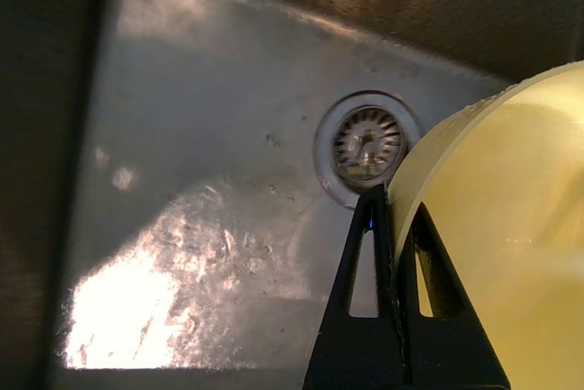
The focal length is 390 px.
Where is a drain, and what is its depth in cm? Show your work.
Position in the image: (368, 132)
Edge pixels: (326, 190), (393, 97)
Span in the image = √((393 − 326)² + (190 − 97)²) = 115 px
Actual span ≈ 11.0 cm
Distance from the camera = focal length × actual span / span in the image = 390 × 11.0 / 115 = 37.3 cm
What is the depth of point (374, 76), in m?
0.36
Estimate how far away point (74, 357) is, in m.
0.30
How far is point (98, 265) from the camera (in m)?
0.30
